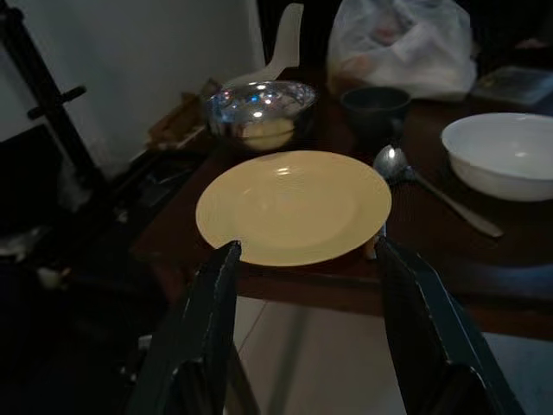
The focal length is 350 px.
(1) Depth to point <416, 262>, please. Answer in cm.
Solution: approximately 8.9 centimetres
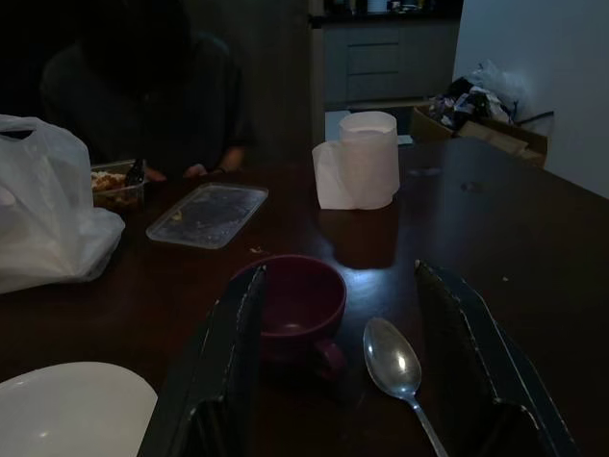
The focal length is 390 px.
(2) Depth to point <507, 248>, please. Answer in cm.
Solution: approximately 44.3 centimetres
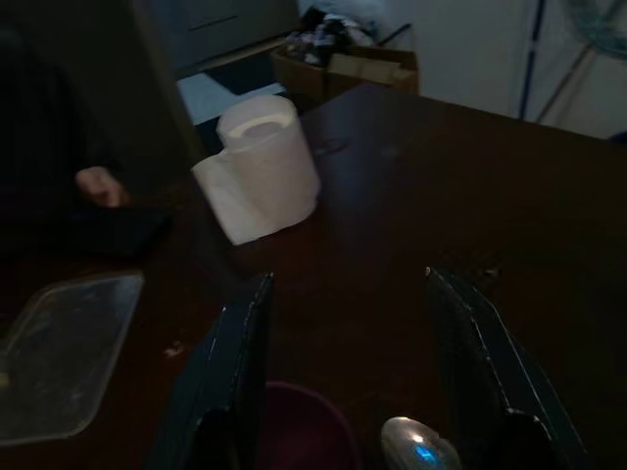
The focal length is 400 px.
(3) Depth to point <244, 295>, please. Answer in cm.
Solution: approximately 9.4 centimetres
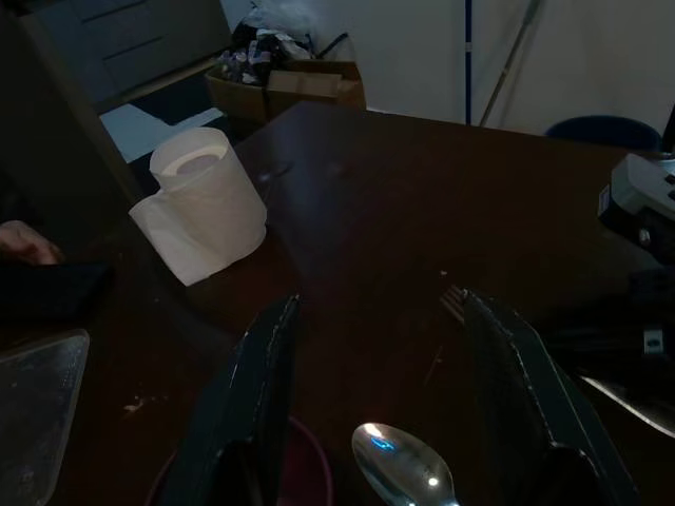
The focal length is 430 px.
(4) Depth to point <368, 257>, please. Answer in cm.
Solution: approximately 40.8 centimetres
